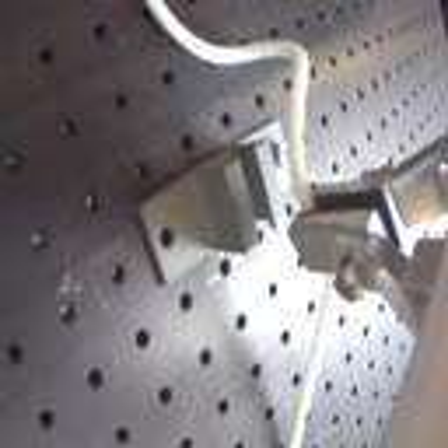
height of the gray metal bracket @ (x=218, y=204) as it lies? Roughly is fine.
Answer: about 1 inch
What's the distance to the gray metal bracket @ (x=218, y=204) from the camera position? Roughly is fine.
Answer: about 6 inches
